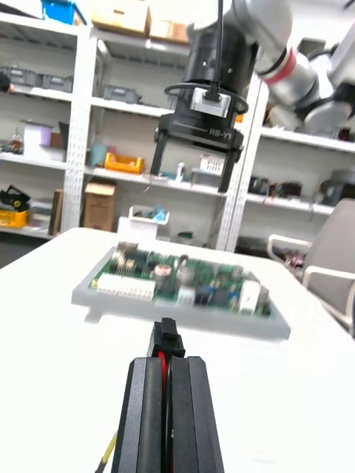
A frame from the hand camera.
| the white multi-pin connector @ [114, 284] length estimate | 5.1cm |
